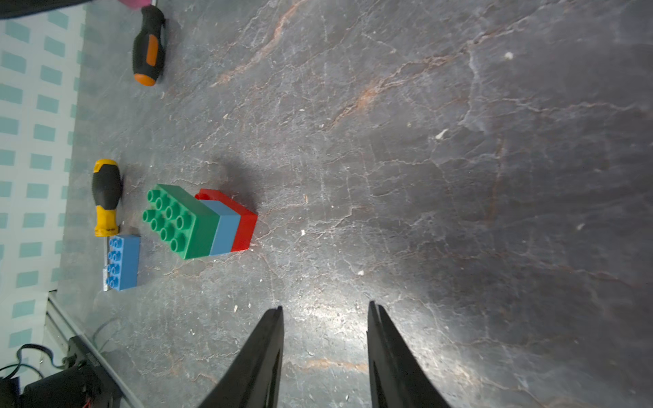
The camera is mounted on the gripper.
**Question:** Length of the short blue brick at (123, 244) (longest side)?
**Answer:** Approx. 2.8 inches

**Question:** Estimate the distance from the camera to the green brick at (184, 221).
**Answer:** Approx. 6.6 inches

